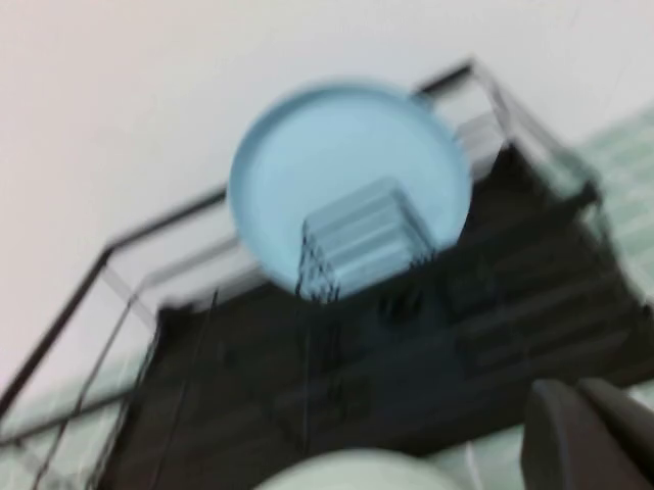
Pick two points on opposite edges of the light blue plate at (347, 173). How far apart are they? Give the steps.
Actual size ≈ 19.0 cm
Edges: (240, 237), (450, 132)
Size in the image = sqrt((450 - 240)^2 + (237 - 132)^2) = 235 px
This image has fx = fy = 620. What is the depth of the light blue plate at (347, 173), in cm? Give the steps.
Depth = focal length * actual size / size in the image = 620 * 19.0 / 235 = 50.1 cm
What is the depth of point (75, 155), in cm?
63.0
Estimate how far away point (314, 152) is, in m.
0.504
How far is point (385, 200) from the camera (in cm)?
50.9
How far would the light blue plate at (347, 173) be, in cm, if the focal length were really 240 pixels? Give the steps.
Depth = focal length * actual size / size in the image = 240 * 19.0 / 235 = 19.4 cm
